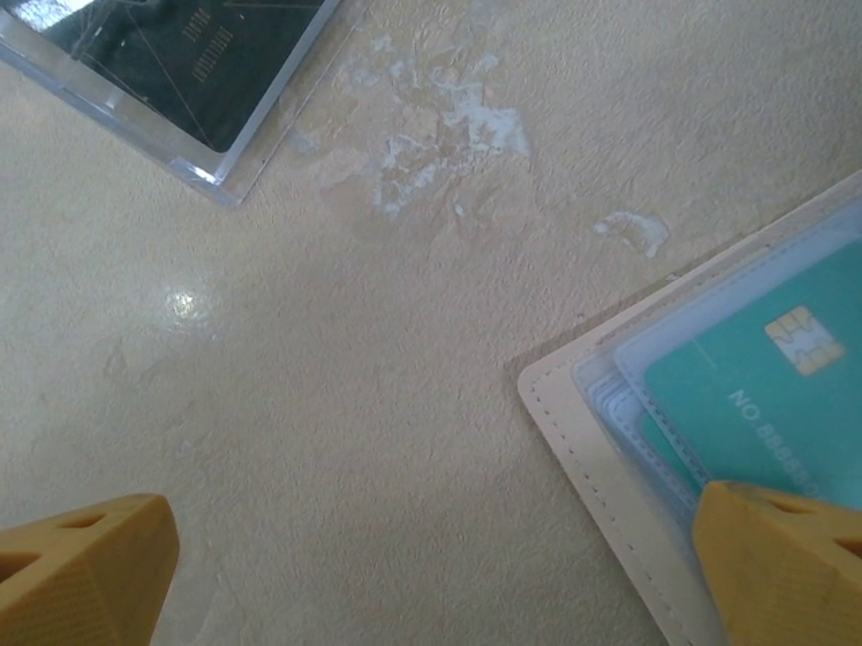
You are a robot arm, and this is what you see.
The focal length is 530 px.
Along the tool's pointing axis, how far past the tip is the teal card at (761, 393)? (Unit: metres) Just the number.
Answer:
0.009
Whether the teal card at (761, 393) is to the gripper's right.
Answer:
yes
